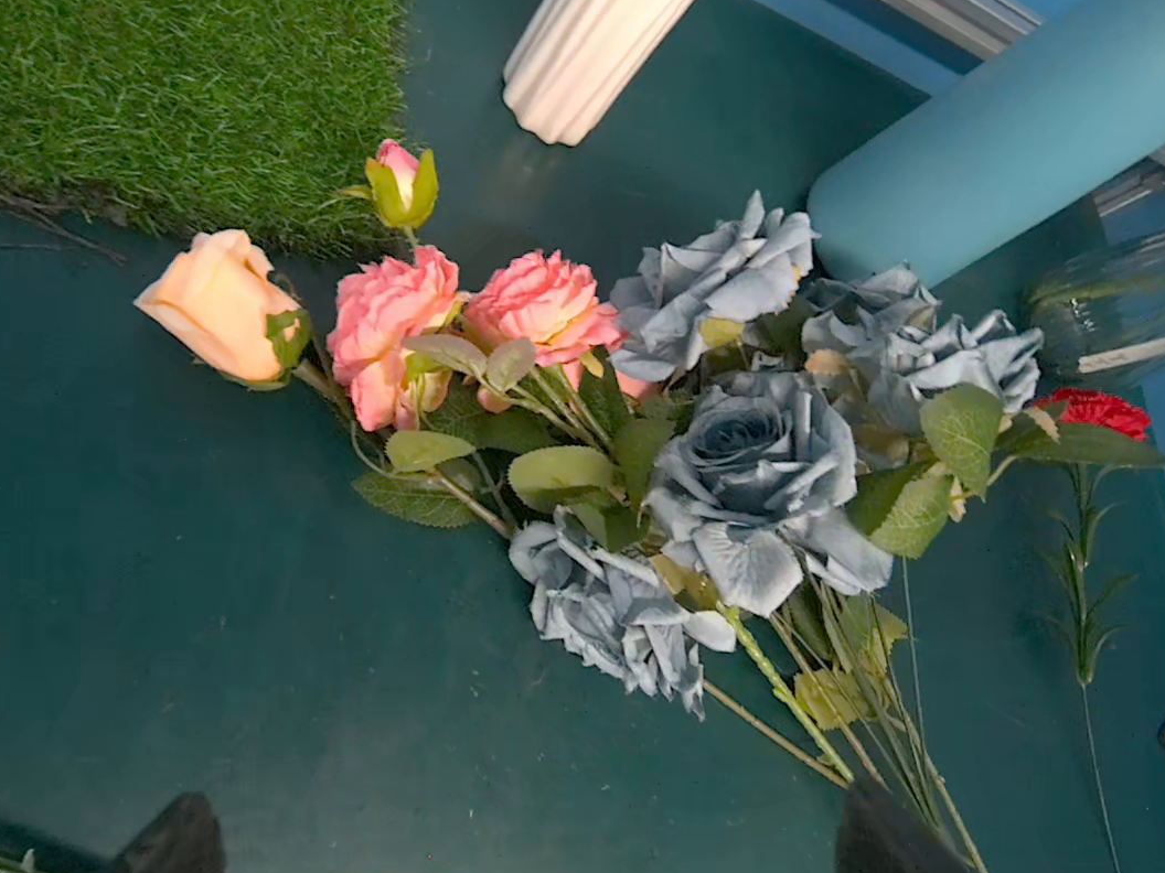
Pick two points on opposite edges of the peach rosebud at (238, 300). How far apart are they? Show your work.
Real size ≈ 4.1 cm
Endpoints: (196, 353), (269, 263)
Size in pixels = sqrt((269 - 196)^2 + (353 - 263)^2) = 116 px
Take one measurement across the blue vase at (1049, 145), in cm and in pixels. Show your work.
Real size ≈ 7.9 cm
Endpoints: (994, 58), (1082, 195)
Size in pixels = sqrt((1082 - 994)^2 + (195 - 58)^2) = 163 px
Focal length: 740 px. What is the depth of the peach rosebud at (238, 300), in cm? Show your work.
Depth = focal length * real size / size in pixels = 740 * 4.1 / 116 = 26.2 cm
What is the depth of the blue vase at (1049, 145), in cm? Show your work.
Depth = focal length * real size / size in pixels = 740 * 7.9 / 163 = 35.9 cm
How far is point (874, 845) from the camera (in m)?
0.09
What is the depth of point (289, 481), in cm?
29.6
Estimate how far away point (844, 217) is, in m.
0.45
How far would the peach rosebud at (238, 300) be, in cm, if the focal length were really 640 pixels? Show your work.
Depth = focal length * real size / size in pixels = 640 * 4.1 / 116 = 22.6 cm
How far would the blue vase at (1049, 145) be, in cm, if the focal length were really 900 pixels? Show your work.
Depth = focal length * real size / size in pixels = 900 * 7.9 / 163 = 43.6 cm
